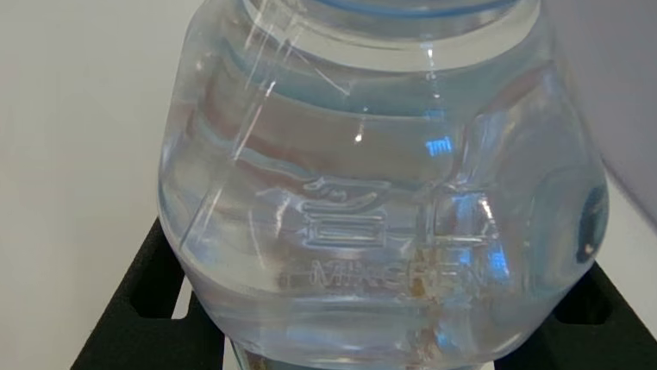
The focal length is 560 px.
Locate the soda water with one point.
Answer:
(378, 201)

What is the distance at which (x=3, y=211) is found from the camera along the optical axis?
33.2cm

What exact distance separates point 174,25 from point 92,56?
7.2 cm

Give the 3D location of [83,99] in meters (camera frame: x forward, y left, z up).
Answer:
(0.395, 0.180, 0.062)

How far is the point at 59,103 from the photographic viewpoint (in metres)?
0.390

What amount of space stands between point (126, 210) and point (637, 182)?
0.324 m

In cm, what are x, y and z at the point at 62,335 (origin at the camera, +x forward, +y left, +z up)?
(28.9, 14.1, -8.0)

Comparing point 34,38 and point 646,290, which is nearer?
point 646,290

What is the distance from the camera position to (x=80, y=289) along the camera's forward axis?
1.002 ft

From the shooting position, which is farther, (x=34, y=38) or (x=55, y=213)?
(x=34, y=38)

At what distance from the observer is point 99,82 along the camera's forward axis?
407 millimetres

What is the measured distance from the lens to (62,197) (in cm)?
34.2

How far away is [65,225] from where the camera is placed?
0.330 meters

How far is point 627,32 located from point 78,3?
1.369ft

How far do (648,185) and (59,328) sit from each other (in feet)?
1.171

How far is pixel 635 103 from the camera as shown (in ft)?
1.145

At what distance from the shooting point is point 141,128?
0.383 meters
